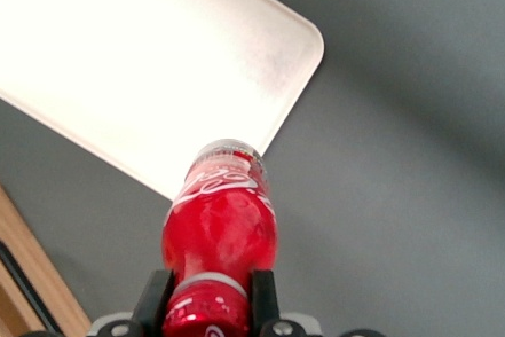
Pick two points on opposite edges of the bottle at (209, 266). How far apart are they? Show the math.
Physical size ≈ 3.8 cm
Opposite edges: (165, 266), (269, 268)
Size in the image = √((269 - 165)² + (268 - 266)²) = 104 px
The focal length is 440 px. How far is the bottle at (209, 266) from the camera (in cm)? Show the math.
Depth = focal length · physical size / size in the image = 440 · 3.8 / 104 = 16.1 cm
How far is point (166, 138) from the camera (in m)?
0.537
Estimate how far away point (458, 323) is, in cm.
57.6
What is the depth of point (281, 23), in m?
0.530
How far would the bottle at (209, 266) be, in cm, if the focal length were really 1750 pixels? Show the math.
Depth = focal length · physical size / size in the image = 1750 · 3.8 / 104 = 63.9 cm
